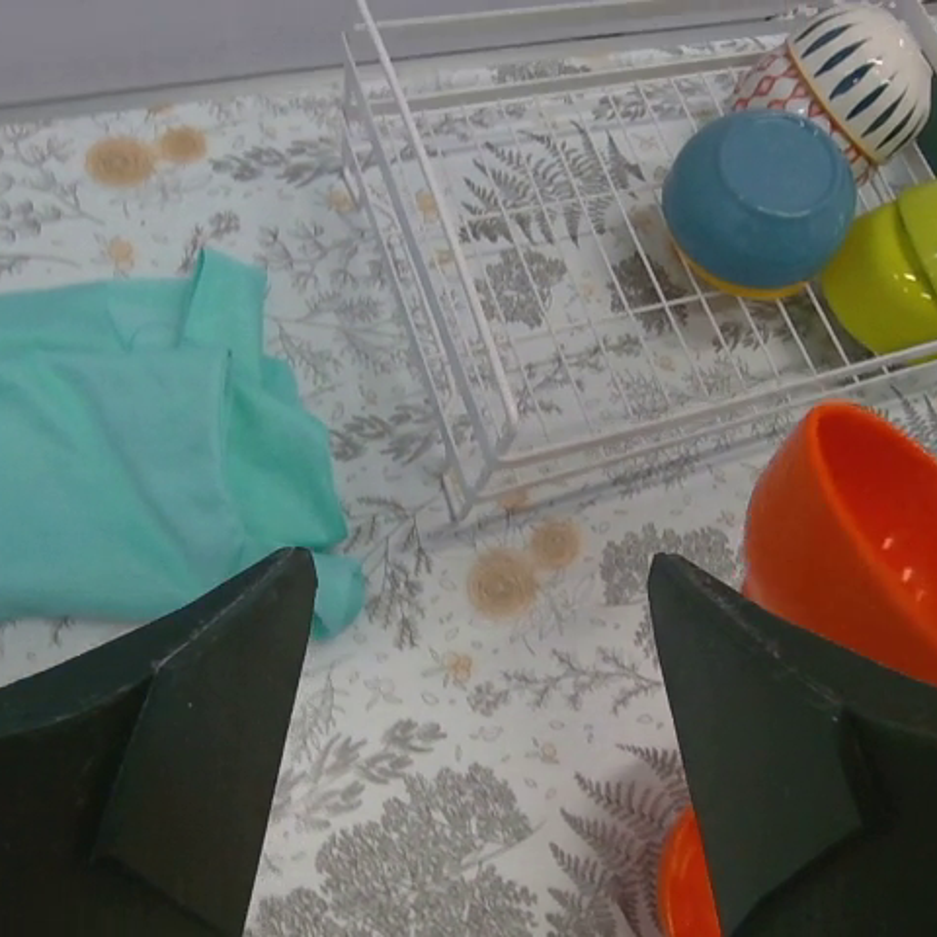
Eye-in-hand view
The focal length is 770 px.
Is the teal cloth seen at [100, 448] closer to the left or right edge of the photo? Left
If this photo were cropped to just its left half, would most of the blue bowl seen at [760, 194] survive the crop? No
